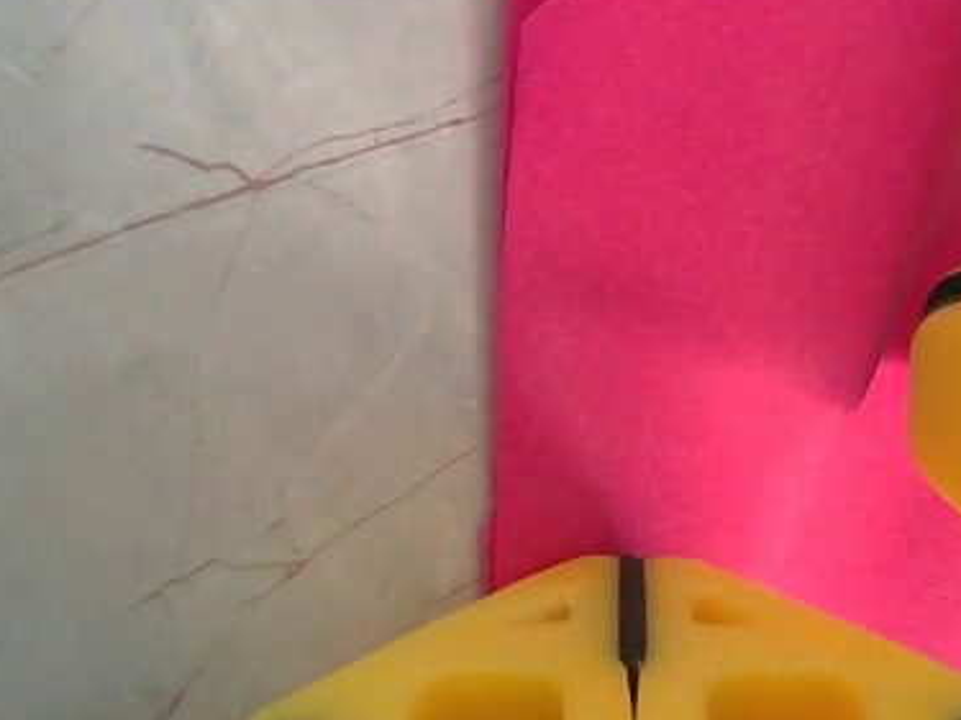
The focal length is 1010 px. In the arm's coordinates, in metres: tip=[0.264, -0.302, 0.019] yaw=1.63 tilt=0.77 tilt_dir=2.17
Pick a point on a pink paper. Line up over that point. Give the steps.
Pink paper: at (808, 75)
Spot straight below the gripper: (618, 605)
Gap right in the image ≈ 0.022 m
Gap up in the image ≈ 0.050 m
Image right, in the arm's axes = (cos(yaw), sin(yaw)) = (cos(1.63), sin(1.63)) = (-0.059, 0.998)
Image up, in the arm's axes = (-sin(yaw), cos(yaw)) = (-0.998, -0.059)
Move = gap right * image right + gap up * image up = 0.022 * (-0.059, 0.998) + 0.050 * (-0.998, -0.059) = (-0.051, 0.019) m
Goal = tip + move = (0.264, -0.302) + (-0.051, 0.019) = (0.213, -0.283) m
Length of the move = sqrt((-0.051)^2 + 0.019^2) = 0.054 m
Lined up to begin with (within 0.02 m)? 0.054 >= 0.02, so no
